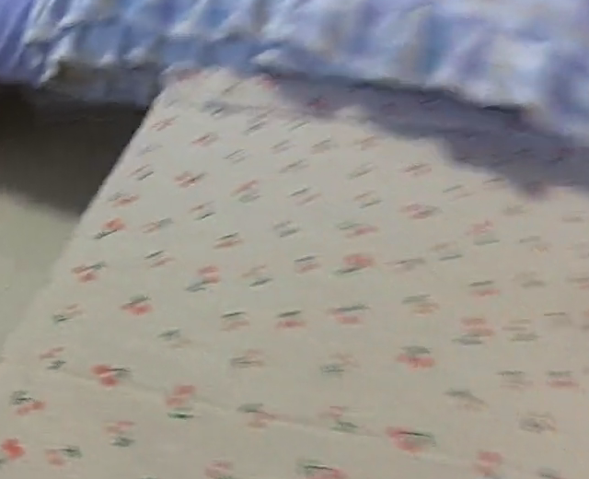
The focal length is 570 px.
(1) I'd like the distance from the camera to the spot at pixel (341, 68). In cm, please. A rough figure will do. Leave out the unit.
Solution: 42
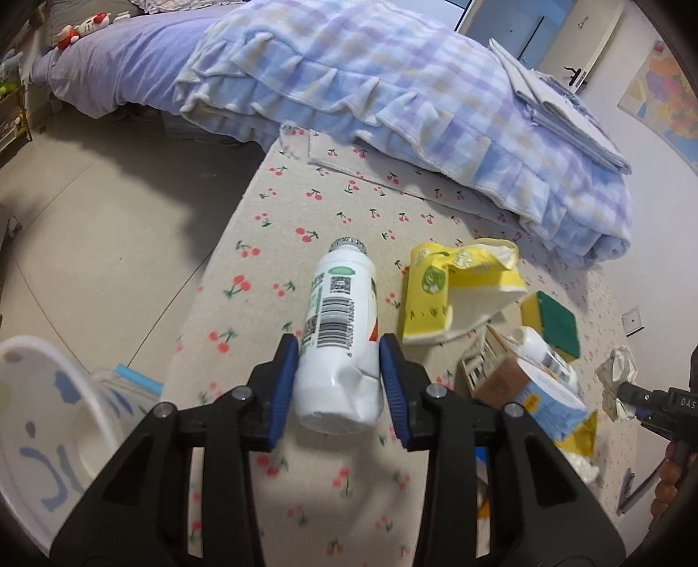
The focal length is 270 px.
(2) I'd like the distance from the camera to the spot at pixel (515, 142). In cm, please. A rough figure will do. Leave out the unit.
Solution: 21
